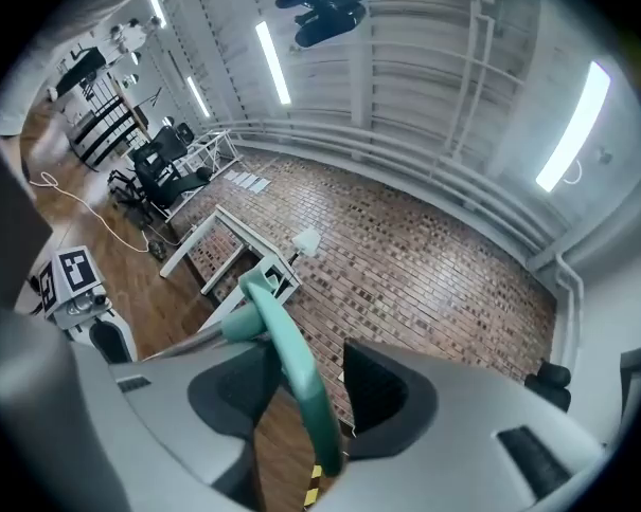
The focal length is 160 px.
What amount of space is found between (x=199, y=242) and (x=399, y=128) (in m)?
2.931

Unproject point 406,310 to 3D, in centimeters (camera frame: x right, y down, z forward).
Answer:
(68.8, 43.5, 115.6)

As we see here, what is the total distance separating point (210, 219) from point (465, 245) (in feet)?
7.848

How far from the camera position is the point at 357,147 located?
183.5 centimetres

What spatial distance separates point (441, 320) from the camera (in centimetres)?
107.4

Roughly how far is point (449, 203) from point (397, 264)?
1.155 m

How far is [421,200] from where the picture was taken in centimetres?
165.8

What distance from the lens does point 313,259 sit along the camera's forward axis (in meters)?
1.456

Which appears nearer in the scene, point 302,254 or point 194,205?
point 302,254

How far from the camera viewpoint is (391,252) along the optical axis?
1401 mm

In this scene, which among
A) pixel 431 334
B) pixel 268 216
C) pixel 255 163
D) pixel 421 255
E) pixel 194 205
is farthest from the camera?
pixel 255 163

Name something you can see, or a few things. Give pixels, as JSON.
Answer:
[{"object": "teal grip", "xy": [291, 368]}]

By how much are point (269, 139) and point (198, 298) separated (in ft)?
10.889

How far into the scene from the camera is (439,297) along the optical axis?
1.159 m

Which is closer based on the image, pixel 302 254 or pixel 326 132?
pixel 302 254

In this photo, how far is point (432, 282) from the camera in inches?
48.18

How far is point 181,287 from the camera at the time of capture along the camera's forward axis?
1.109 meters

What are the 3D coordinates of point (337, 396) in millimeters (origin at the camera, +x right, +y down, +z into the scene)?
(126, 1003, 918)
